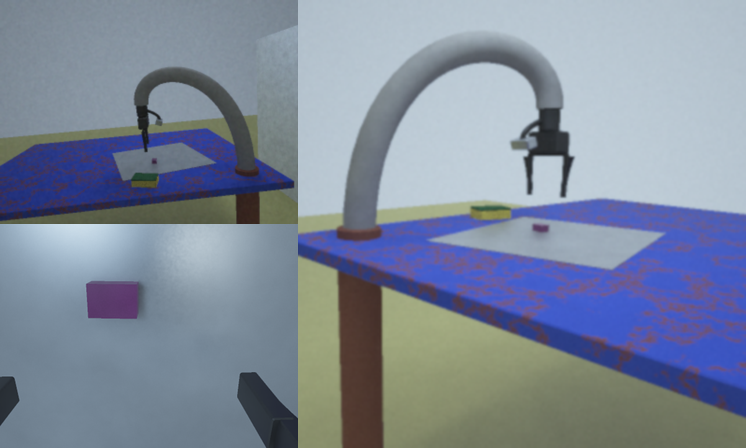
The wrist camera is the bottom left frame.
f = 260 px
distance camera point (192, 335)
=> 20.2 cm
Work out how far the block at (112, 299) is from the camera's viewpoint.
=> 17.8 cm
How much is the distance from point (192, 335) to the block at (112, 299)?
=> 6.7 cm
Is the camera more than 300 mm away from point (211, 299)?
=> no
